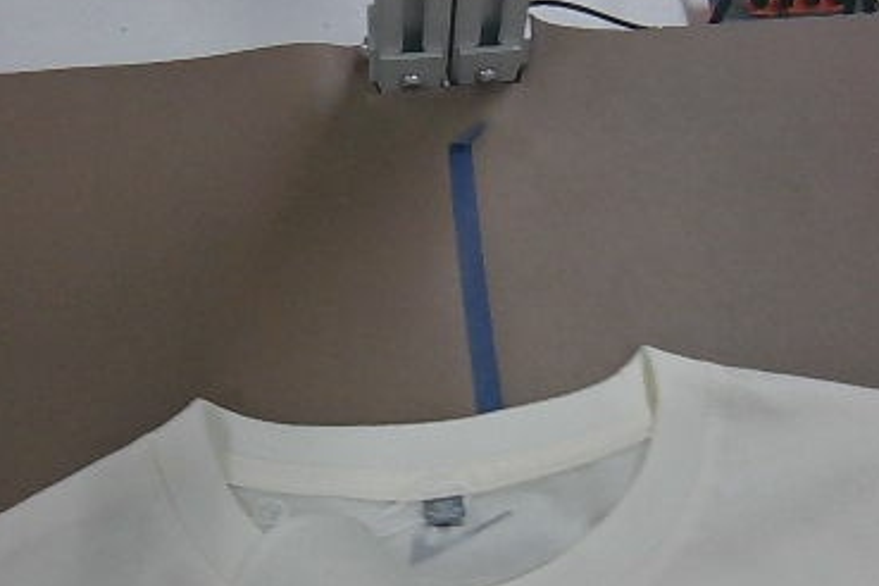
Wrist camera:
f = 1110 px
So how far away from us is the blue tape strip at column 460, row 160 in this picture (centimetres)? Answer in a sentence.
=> The photo places the blue tape strip at column 460, row 160 at a depth of 46.5 cm.
